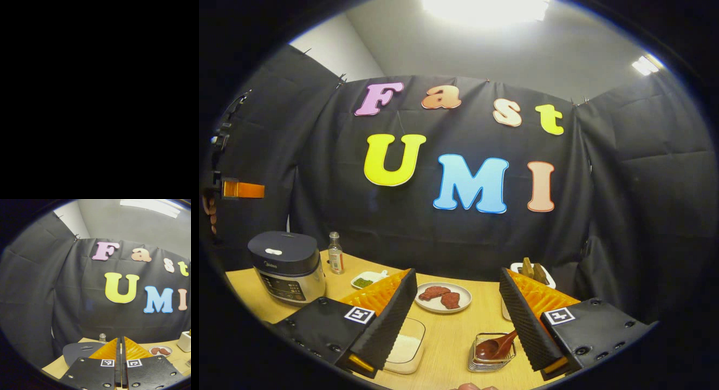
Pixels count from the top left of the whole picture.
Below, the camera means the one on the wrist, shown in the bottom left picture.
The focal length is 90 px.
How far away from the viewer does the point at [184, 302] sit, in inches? 24.5in
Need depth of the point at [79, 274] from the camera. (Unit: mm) 926mm
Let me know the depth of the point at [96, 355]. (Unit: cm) 8.1cm
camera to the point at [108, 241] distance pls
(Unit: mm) 1025mm
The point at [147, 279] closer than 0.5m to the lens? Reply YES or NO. NO
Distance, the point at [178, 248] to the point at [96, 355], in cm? 263.4cm
